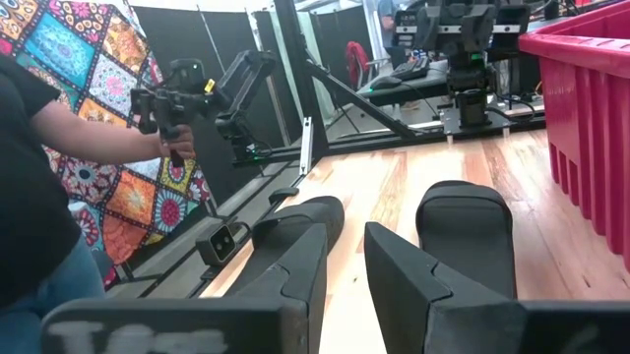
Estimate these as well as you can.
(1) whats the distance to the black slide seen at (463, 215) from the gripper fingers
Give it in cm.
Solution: 29.1 cm
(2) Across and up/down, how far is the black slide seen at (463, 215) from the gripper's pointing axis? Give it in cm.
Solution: right 15.3 cm, then down 10.8 cm
